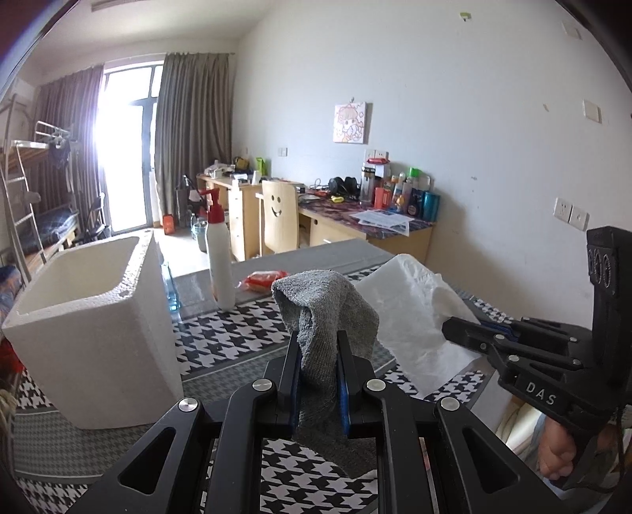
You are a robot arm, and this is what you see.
the spot at (266, 475) z-depth	7 in
closer one (the spot at (420, 195), the spot at (318, 170))	the spot at (420, 195)
the spot at (451, 208) depth (from camera)	42 in
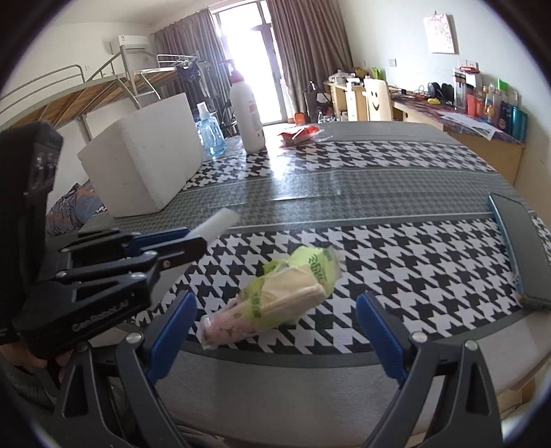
the spot at (146, 83) z-depth	56 in
closer one (the spot at (278, 299), the spot at (225, 234))	the spot at (278, 299)
the spot at (111, 340) depth (from camera)	5 in
